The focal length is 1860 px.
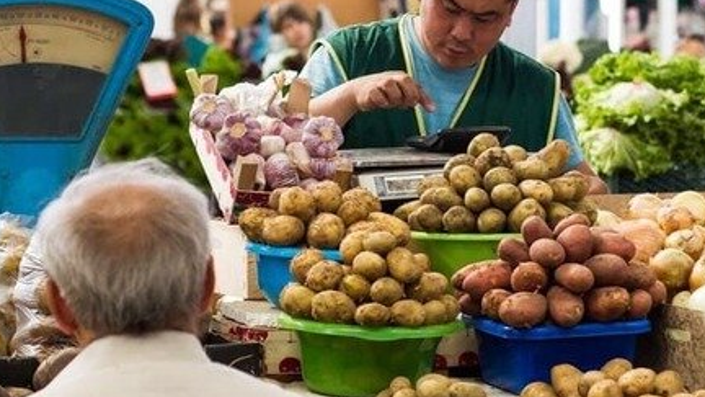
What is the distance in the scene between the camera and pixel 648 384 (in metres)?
3.20

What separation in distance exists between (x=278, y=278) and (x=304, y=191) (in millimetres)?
176

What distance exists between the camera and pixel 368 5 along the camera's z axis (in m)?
11.5

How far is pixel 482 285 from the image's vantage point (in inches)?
135

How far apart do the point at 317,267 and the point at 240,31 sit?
7.99 metres

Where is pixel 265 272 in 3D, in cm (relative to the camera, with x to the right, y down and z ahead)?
(-17, 14, 364)

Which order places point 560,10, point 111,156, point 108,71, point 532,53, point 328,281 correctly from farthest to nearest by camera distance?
point 560,10
point 111,156
point 532,53
point 108,71
point 328,281

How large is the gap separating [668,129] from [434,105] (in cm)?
264

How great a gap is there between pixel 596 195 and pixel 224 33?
7.15 meters

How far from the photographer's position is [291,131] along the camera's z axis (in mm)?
3775

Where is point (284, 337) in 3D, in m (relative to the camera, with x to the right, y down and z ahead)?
(-0.13, 0.27, 3.60)

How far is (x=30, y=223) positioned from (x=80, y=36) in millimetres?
411

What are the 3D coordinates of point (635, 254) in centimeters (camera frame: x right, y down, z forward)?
(54, 11, 351)

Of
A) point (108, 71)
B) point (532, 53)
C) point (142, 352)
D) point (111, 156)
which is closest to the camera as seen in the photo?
point (142, 352)

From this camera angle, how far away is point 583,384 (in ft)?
10.6

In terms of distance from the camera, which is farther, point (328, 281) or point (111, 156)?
point (111, 156)

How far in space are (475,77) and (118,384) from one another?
8.56 ft

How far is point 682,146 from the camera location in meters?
6.92

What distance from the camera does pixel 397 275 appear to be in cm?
329

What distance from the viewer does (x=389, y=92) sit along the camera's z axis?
3.91 meters

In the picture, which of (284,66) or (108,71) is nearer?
(108,71)

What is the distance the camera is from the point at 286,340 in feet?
11.8
